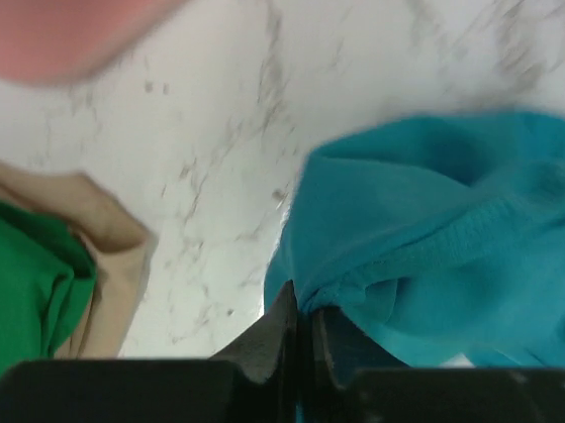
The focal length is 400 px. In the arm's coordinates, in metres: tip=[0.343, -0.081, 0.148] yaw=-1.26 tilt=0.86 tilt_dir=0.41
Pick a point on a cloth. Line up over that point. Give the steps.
Cloth: pixel (116, 240)
Going straight down, the gripper lands at: (330, 264)
Offset right in the image ≈ -0.157 m
Offset up in the image ≈ 0.017 m
Image right, in the arm's axes = (cos(yaw), sin(yaw)) = (cos(-1.26), sin(-1.26)) = (0.306, -0.952)
Image up, in the arm's axes = (-sin(yaw), cos(yaw)) = (0.952, 0.306)
Move = offset right × image right + offset up × image up = -0.157 × (0.306, -0.952) + 0.017 × (0.952, 0.306) = (-0.032, 0.155) m
Goal = tip + move = (0.343, -0.081) + (-0.032, 0.155) = (0.311, 0.074) m
Length of the move = √((-0.032)² + 0.155²) = 0.158 m
Lined up before moving (within 0.02 m)? 0.158 ≥ 0.02, so no
